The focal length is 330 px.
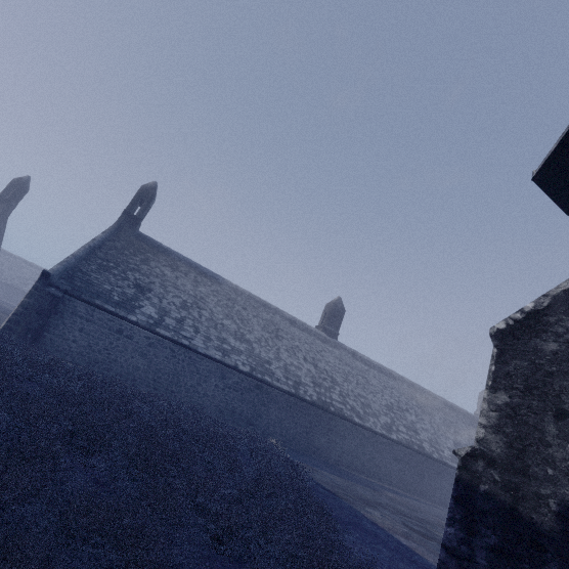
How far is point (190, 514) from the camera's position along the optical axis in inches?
165

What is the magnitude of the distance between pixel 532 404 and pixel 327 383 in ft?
66.5

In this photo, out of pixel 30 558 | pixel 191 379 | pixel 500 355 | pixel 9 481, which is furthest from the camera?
pixel 191 379

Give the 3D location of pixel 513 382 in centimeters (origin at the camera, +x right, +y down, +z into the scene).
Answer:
(316, 135, 463)

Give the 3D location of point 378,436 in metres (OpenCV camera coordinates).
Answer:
(6.44, 10.49, 23.14)

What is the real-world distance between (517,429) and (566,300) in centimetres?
195

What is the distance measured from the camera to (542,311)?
481 centimetres

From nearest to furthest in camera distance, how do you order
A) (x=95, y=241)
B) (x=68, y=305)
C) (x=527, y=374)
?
(x=527, y=374)
(x=68, y=305)
(x=95, y=241)

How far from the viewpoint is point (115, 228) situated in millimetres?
22026

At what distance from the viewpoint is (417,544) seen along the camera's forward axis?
921 cm

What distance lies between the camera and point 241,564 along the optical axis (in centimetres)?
412

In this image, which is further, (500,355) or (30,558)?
(500,355)

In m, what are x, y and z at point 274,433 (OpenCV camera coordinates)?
(-0.61, 8.82, 19.78)

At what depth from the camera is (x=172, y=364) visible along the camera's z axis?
17.7 m

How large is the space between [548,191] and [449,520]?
19.3ft

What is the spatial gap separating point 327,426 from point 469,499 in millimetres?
18248

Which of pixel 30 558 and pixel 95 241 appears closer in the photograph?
pixel 30 558

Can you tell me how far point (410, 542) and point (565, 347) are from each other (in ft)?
25.3

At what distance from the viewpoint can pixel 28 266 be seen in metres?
70.7

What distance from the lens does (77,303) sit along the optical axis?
16107 mm

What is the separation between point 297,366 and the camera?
23010 mm

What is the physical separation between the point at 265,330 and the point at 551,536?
21003mm
